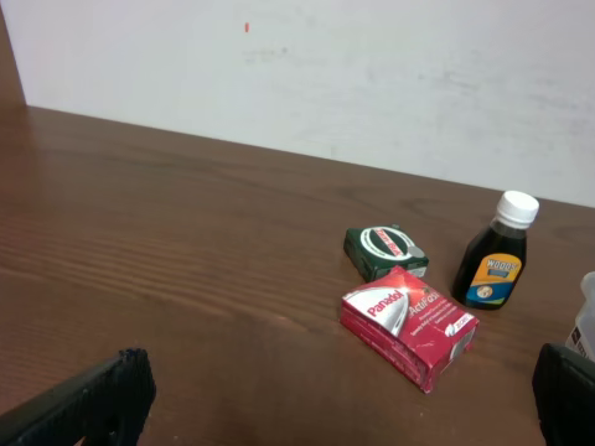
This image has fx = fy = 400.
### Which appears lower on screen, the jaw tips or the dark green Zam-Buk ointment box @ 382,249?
the jaw tips

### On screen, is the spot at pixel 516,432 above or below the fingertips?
below

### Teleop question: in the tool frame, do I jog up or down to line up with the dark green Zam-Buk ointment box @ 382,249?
down

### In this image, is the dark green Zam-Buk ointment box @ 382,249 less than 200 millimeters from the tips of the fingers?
no

